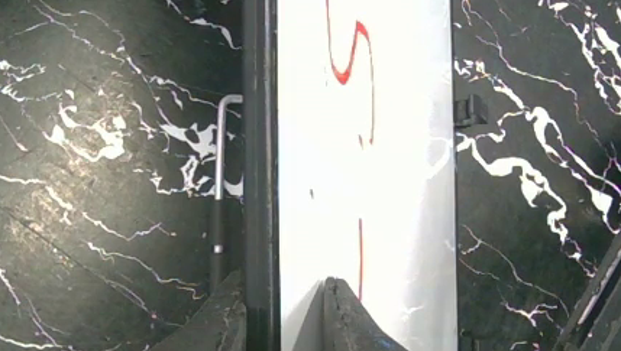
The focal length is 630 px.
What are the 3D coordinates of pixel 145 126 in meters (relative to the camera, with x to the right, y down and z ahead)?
(-0.094, -0.028, 0.357)

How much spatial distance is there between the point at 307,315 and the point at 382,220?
3.49 inches

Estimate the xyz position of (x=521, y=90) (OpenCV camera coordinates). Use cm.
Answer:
(14.6, -5.9, 44.0)

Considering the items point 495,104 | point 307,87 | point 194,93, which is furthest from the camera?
point 495,104

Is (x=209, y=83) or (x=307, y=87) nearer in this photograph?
(x=307, y=87)

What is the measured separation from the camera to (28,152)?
1.100 feet

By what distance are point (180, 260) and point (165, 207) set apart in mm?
32

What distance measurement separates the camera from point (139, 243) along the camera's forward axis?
349 mm

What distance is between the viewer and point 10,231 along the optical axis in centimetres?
32.8

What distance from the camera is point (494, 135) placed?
43.0cm

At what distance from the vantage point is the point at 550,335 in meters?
0.429

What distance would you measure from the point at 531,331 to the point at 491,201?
9.4cm

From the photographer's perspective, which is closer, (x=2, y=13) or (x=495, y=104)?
(x=2, y=13)

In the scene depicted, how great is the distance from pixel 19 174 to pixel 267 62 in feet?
0.860

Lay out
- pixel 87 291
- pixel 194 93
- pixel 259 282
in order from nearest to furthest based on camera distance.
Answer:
pixel 259 282, pixel 87 291, pixel 194 93

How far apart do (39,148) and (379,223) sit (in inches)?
8.52

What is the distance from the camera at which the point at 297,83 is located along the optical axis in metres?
0.130

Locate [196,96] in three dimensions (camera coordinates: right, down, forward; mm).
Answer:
(-67, -46, 368)

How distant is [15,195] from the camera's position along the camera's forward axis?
1.086ft

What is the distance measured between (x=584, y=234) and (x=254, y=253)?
1.285 feet

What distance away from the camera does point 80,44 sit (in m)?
0.350

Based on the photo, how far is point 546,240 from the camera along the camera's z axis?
435 millimetres

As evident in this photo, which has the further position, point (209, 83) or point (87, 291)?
point (209, 83)
